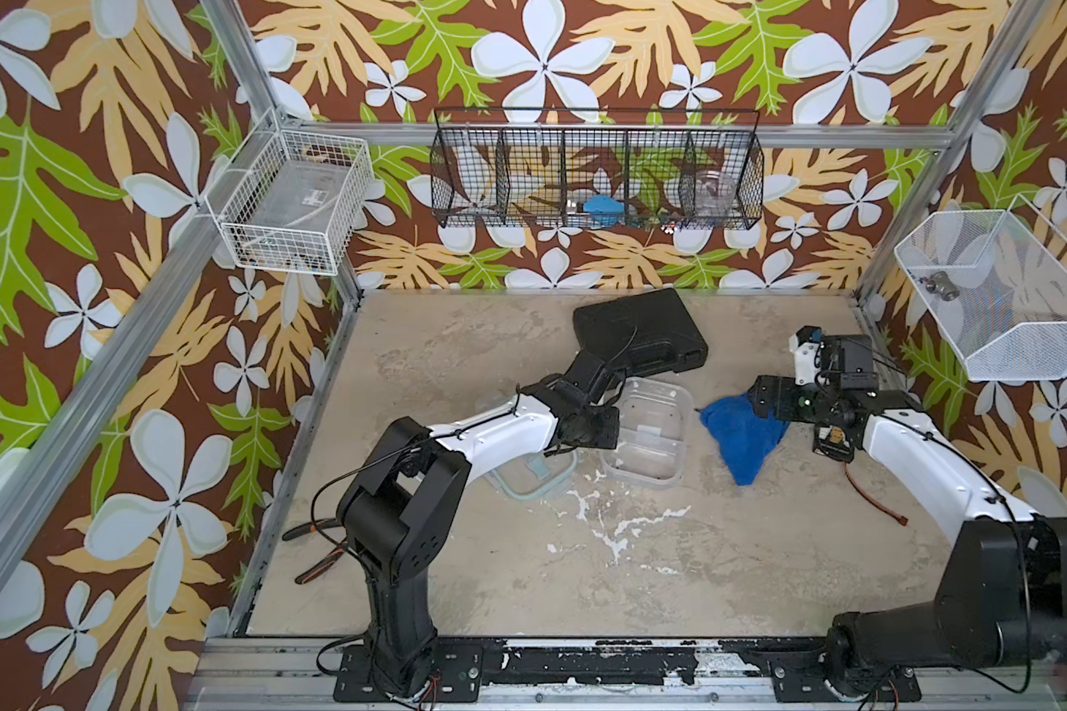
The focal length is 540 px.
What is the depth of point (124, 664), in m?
0.636
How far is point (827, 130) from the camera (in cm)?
95.6
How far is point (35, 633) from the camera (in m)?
0.528
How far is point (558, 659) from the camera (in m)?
0.773
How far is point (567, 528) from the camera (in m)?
0.894
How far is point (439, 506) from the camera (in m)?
0.483
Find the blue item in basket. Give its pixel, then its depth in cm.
(606, 211), 95.8 cm
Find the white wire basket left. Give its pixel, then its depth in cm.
(293, 201), 86.6 cm
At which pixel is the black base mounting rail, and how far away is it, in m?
(446, 668), 0.756 m
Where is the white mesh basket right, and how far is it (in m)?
(1014, 298), 0.829 m
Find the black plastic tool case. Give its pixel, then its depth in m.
(655, 332), 1.090 m
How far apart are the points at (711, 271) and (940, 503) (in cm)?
79.1
